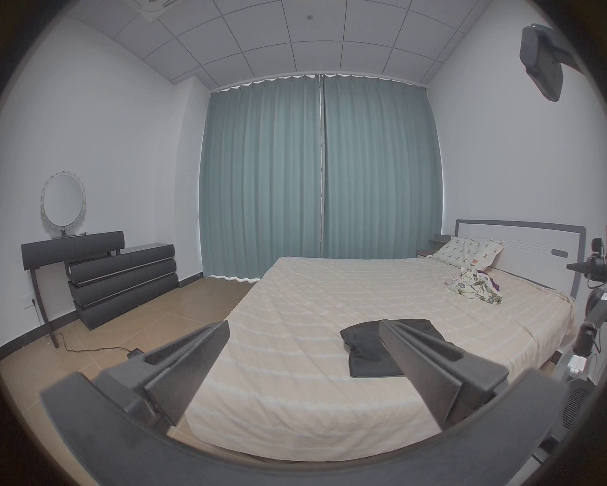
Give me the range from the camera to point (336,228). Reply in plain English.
1.92 m, roughly.

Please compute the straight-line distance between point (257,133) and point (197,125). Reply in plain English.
I get 0.90 m.

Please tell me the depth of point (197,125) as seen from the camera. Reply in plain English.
1.72 m or so.

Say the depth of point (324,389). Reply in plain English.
I'd estimate 0.29 m.

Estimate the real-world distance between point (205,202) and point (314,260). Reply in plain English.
Around 1.69 m, point to point.

